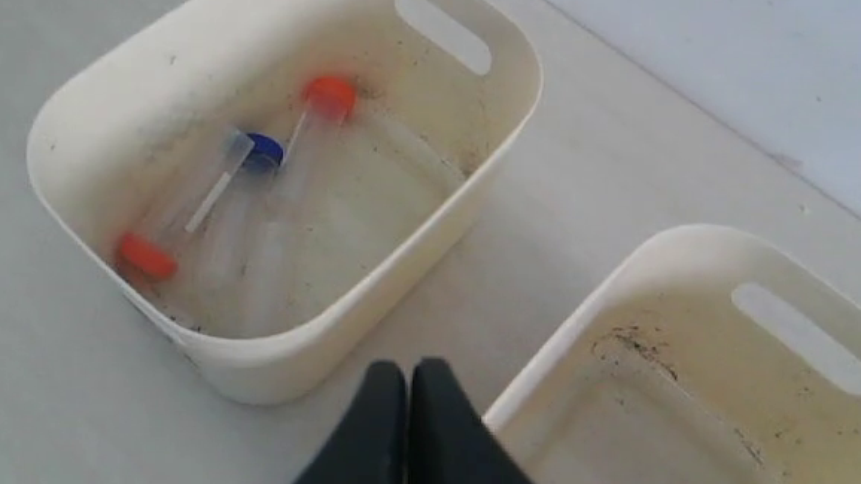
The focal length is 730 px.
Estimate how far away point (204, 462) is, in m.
0.410
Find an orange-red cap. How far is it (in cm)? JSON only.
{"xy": [331, 93], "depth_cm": 52.2}
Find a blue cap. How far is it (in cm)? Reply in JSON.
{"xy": [261, 149], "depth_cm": 48.1}
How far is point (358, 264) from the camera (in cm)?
47.7
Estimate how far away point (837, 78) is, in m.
0.489
